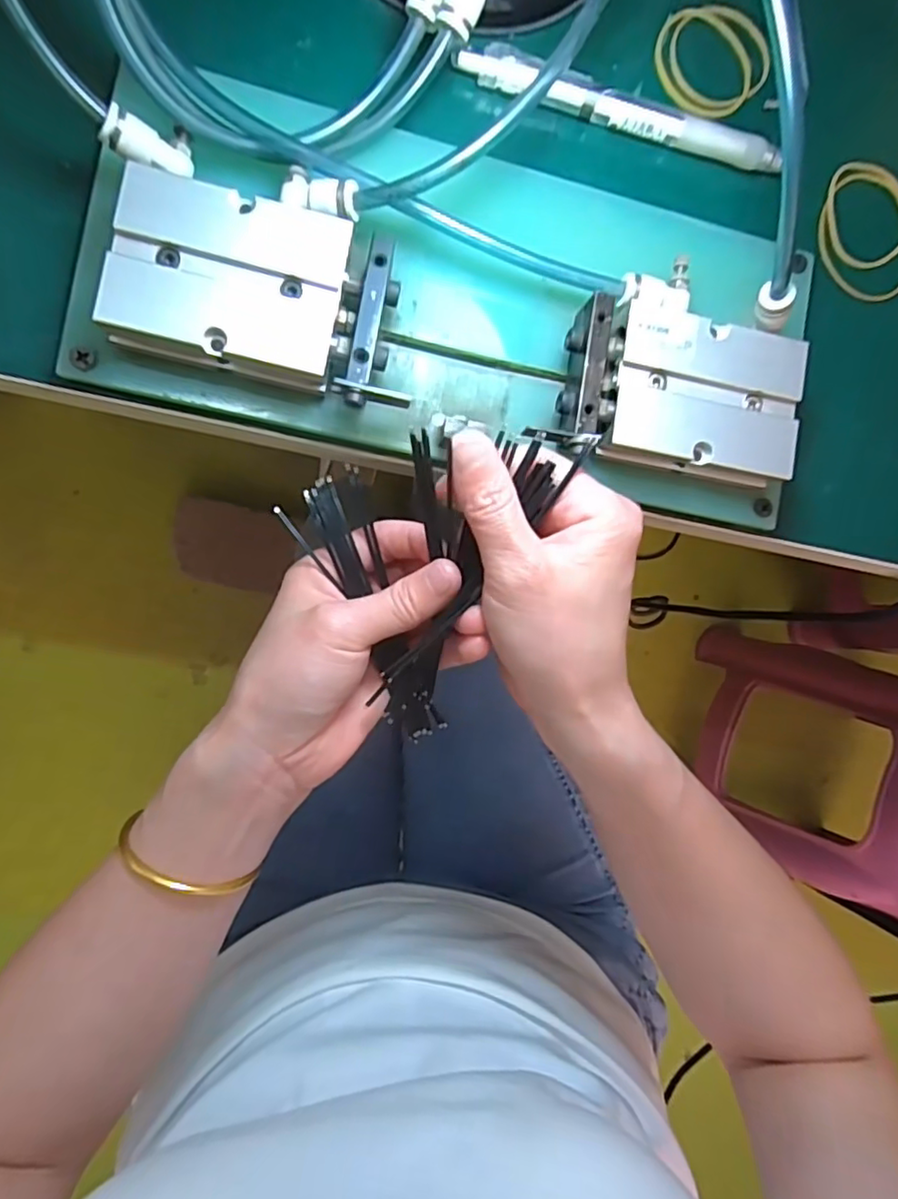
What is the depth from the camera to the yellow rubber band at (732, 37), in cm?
26.1
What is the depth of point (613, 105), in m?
0.245
